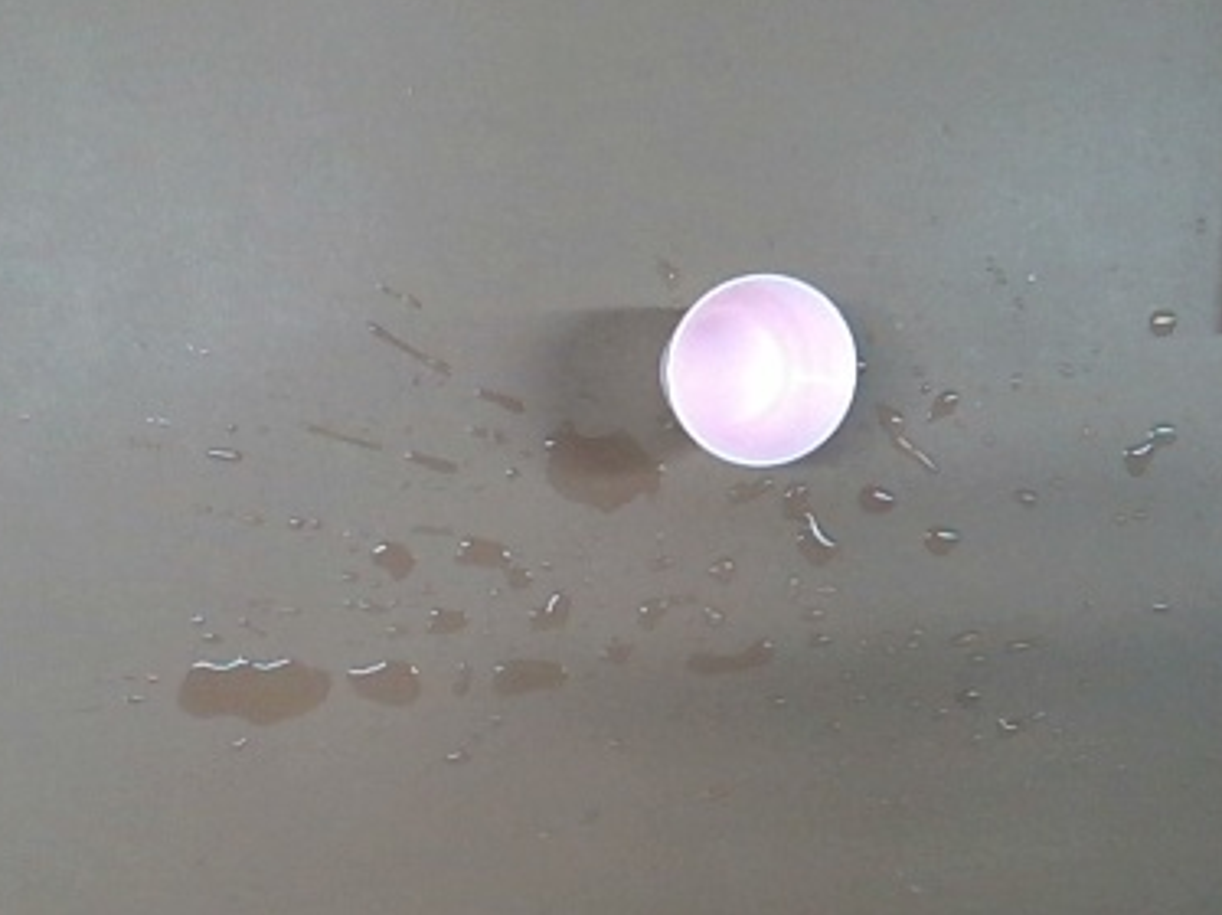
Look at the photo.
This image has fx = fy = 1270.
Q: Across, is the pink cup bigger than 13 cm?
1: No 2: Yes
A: 1: No
